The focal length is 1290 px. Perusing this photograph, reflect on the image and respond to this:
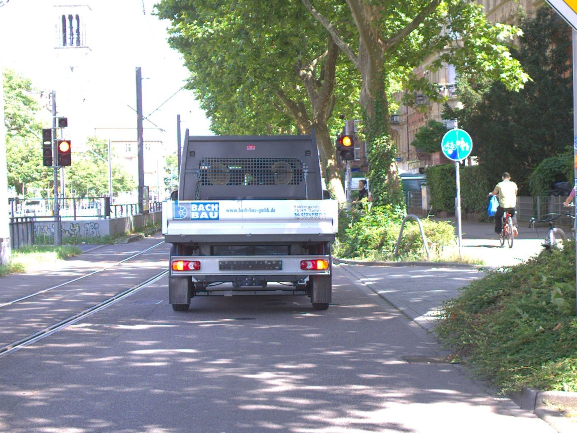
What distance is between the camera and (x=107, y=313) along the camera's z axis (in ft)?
53.5

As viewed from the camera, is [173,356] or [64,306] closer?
[173,356]

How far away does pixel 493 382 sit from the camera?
10.0 m

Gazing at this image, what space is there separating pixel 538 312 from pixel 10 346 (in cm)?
548

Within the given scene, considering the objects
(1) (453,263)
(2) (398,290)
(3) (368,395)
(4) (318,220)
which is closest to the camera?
(3) (368,395)

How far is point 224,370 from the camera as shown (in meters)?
11.1

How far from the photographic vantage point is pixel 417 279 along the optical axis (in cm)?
2155

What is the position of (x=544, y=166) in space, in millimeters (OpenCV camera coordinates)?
(9330, -1792, 47126)

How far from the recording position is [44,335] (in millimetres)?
13895

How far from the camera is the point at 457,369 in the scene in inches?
431

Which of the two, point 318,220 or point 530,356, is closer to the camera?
point 530,356

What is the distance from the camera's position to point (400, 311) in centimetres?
1642

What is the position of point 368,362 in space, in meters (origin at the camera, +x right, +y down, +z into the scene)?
(0.70, 1.28, 11.36)

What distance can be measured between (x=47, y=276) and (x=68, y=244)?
10.1 meters

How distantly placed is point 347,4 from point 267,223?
22.7 metres

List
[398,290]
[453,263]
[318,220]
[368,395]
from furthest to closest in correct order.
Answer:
[453,263] > [398,290] > [318,220] > [368,395]

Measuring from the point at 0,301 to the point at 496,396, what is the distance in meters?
10.7

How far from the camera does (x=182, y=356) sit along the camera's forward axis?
1212cm

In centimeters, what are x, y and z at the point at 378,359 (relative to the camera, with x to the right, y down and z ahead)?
(82, 129, 1173)

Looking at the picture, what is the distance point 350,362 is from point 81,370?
2362mm

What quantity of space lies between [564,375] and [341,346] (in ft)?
13.5

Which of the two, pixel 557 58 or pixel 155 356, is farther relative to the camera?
pixel 557 58

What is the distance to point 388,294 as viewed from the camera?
1909 cm
